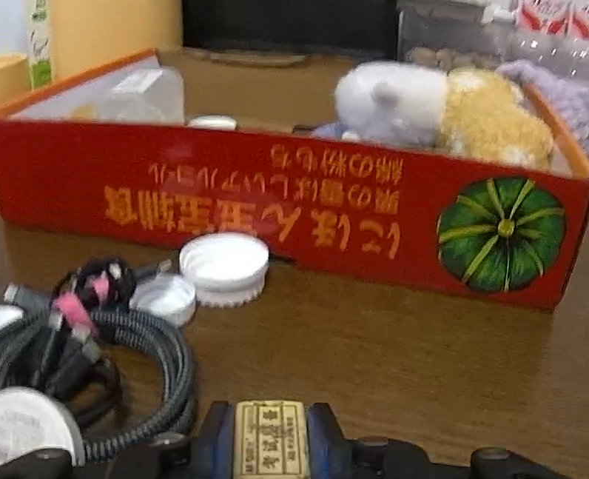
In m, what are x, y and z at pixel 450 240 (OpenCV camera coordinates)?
(0.071, 0.000, 0.246)

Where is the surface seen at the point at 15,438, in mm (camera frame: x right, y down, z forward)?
(-83, 58, 140)

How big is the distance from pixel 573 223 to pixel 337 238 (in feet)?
0.367

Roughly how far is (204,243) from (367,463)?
0.182 metres

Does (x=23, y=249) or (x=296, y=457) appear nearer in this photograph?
(x=296, y=457)

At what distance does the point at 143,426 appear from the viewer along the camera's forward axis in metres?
0.163

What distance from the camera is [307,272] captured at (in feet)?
0.901

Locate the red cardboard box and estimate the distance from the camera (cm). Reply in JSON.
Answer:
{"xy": [270, 203], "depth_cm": 26.1}

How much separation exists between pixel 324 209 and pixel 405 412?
0.337ft

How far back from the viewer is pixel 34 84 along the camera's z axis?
24.02 inches

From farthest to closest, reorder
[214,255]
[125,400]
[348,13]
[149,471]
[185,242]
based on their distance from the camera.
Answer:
[348,13]
[185,242]
[214,255]
[125,400]
[149,471]

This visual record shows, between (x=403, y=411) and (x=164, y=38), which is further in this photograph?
(x=164, y=38)

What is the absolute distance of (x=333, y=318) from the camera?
9.52 inches

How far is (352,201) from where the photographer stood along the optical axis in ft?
0.817

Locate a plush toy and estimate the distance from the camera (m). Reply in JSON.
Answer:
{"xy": [440, 111], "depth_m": 0.318}

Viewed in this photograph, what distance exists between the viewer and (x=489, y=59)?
0.508m

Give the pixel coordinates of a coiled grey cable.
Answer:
(92, 366)

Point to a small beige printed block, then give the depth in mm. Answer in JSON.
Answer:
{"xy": [271, 459], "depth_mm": 109}

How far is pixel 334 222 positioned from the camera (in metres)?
0.257

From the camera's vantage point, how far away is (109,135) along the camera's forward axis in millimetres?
263

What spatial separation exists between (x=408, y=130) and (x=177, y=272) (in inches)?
6.31
